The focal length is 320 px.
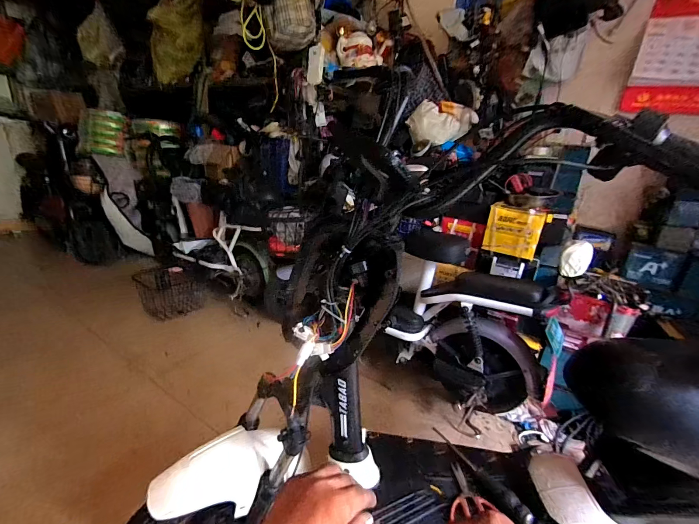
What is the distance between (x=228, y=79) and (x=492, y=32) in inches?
56.72

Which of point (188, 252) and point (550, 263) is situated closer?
point (550, 263)

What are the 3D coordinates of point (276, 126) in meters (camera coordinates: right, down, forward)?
(-0.387, -0.721, 1.685)

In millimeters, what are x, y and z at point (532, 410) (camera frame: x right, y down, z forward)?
(791, 641, 1371)

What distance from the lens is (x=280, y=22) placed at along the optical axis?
4.458 feet

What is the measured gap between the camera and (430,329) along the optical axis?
54.39 inches

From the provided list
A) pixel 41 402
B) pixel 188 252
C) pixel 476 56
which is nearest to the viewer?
pixel 41 402

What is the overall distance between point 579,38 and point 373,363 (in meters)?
1.554

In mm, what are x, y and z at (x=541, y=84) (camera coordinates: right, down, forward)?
(818, -757, 1354)

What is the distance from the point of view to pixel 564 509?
58.4cm

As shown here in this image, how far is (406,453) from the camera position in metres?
0.717

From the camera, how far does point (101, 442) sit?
3.507ft

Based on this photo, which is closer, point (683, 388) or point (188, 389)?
point (683, 388)

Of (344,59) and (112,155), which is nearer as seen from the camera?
(344,59)

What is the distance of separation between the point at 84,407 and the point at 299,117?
156.7 cm

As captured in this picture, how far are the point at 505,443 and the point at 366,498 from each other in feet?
3.722

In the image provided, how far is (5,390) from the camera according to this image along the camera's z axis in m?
1.244

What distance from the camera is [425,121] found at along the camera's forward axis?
1.532 metres

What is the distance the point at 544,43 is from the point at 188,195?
2.003 meters

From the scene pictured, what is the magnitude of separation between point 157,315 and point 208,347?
0.482 m

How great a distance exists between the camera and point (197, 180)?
207.8 centimetres

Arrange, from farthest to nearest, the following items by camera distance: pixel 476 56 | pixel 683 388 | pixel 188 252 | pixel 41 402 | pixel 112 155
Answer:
1. pixel 112 155
2. pixel 188 252
3. pixel 476 56
4. pixel 41 402
5. pixel 683 388

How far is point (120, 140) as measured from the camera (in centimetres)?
229.3
